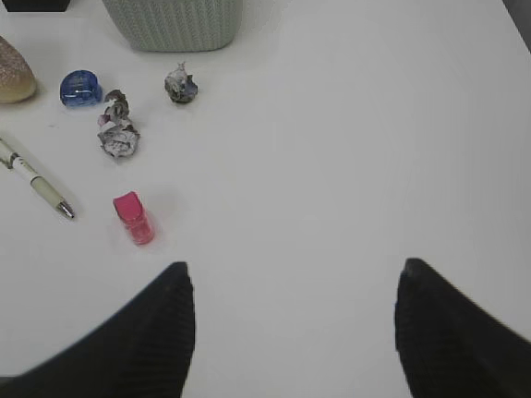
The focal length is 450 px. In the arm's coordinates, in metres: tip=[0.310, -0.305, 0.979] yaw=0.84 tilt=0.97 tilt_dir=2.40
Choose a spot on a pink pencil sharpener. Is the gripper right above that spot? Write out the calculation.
Pink pencil sharpener: pixel (134, 218)
Going straight down, the gripper lands at: (282, 385)
Error right in the picture ≈ -0.113 m
Error up in the picture ≈ 0.115 m
Picture right, in the arm's axes = (cos(yaw), sin(yaw)) = (cos(0.84), sin(0.84)) = (0.667, 0.745)
Picture up, in the arm's axes = (-sin(yaw), cos(yaw)) = (-0.745, 0.667)
Move = error right · picture right + error up · picture up = -0.113 · (0.667, 0.745) + 0.115 · (-0.745, 0.667) = (-0.161, -0.007) m
Target = tip + move = (0.310, -0.305) + (-0.161, -0.007) = (0.149, -0.312) m
Length of the move = √((-0.161)² + (-0.007)²) = 0.161 m
Lined up (within 0.02 m)? 0.161 ≥ 0.02, so no
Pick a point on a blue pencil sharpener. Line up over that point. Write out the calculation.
Blue pencil sharpener: pixel (81, 87)
Going straight down, the gripper lands at: (282, 385)
Error right in the picture ≈ -0.201 m
Error up in the picture ≈ 0.282 m
Picture right, in the arm's axes = (cos(yaw), sin(yaw)) = (cos(0.84), sin(0.84)) = (0.667, 0.745)
Picture up, in the arm's axes = (-sin(yaw), cos(yaw)) = (-0.745, 0.667)
Move = error right · picture right + error up · picture up = -0.201 · (0.667, 0.745) + 0.282 · (-0.745, 0.667) = (-0.344, 0.038) m
Target = tip + move = (0.310, -0.305) + (-0.344, 0.038) = (-0.034, -0.267) m
Length of the move = √((-0.344)² + 0.038²) = 0.346 m
Lined up before the move (within 0.02 m)? 0.346 ≥ 0.02, so no
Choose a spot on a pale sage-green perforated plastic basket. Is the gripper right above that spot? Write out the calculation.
Pale sage-green perforated plastic basket: pixel (171, 12)
Going straight down, the gripper lands at: (282, 385)
Error right in the picture ≈ -0.112 m
Error up in the picture ≈ 0.350 m
Picture right, in the arm's axes = (cos(yaw), sin(yaw)) = (cos(0.84), sin(0.84)) = (0.667, 0.745)
Picture up, in the arm's axes = (-sin(yaw), cos(yaw)) = (-0.745, 0.667)
Move = error right · picture right + error up · picture up = -0.112 · (0.667, 0.745) + 0.350 · (-0.745, 0.667) = (-0.335, 0.150) m
Target = tip + move = (0.310, -0.305) + (-0.335, 0.150) = (-0.025, -0.155) m
Length of the move = √((-0.335)² + 0.150²) = 0.367 m
Lined up (within 0.02 m)? 0.367 ≥ 0.02, so no
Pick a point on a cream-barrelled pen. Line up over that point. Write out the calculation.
Cream-barrelled pen: pixel (36, 182)
Going straight down, the gripper lands at: (282, 385)
Error right in the picture ≈ -0.212 m
Error up in the picture ≈ 0.166 m
Picture right, in the arm's axes = (cos(yaw), sin(yaw)) = (cos(0.84), sin(0.84)) = (0.667, 0.745)
Picture up, in the arm's axes = (-sin(yaw), cos(yaw)) = (-0.745, 0.667)
Move = error right · picture right + error up · picture up = -0.212 · (0.667, 0.745) + 0.166 · (-0.745, 0.667) = (-0.265, -0.047) m
Target = tip + move = (0.310, -0.305) + (-0.265, -0.047) = (0.045, -0.352) m
Length of the move = √((-0.265)² + (-0.047)²) = 0.269 m
Lined up before the move (within 0.02 m)? 0.269 ≥ 0.02, so no
